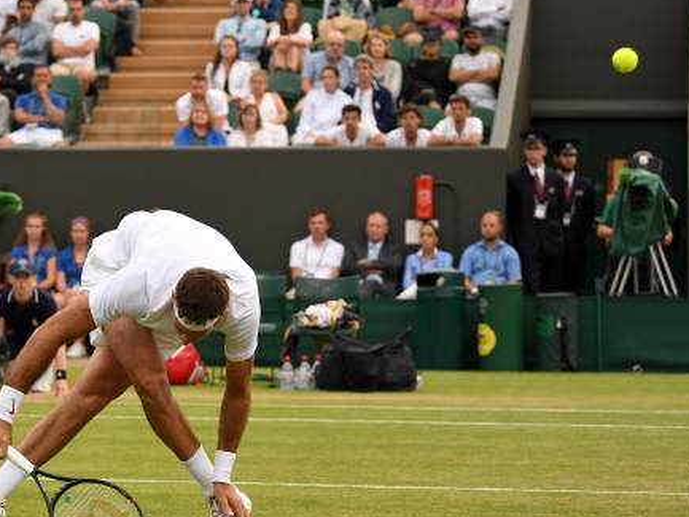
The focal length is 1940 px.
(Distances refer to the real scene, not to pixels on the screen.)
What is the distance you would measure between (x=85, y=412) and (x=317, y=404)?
24.9ft

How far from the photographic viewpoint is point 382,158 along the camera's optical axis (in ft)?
68.9

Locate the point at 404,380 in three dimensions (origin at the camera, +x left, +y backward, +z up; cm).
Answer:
(-52, -1661, -105)

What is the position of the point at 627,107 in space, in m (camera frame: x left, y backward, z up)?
(-3.35, -23.05, 1.79)

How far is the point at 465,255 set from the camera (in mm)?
20143

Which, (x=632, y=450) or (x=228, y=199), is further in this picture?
(x=228, y=199)

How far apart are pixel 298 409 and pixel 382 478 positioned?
4512 mm

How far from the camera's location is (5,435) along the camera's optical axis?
7.50m

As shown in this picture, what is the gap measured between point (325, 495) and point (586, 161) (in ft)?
46.3

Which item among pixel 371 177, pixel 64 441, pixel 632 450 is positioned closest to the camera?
pixel 64 441

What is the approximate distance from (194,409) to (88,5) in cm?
1137

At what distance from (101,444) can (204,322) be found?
4.98 metres

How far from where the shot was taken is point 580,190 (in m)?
21.0

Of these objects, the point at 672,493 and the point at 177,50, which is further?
the point at 177,50

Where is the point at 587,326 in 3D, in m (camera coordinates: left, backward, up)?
(-2.42, -19.36, -0.68)

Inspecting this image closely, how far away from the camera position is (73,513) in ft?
24.1

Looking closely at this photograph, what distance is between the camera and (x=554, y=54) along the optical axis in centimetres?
2326

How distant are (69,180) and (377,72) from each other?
3.68 m

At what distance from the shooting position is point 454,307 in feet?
62.5

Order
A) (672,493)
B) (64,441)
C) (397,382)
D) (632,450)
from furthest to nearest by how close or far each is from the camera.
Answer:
(397,382) > (632,450) > (672,493) > (64,441)

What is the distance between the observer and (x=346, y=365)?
16.8m

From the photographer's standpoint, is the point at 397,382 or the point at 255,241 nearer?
the point at 397,382

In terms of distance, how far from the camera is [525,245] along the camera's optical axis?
20.8 m
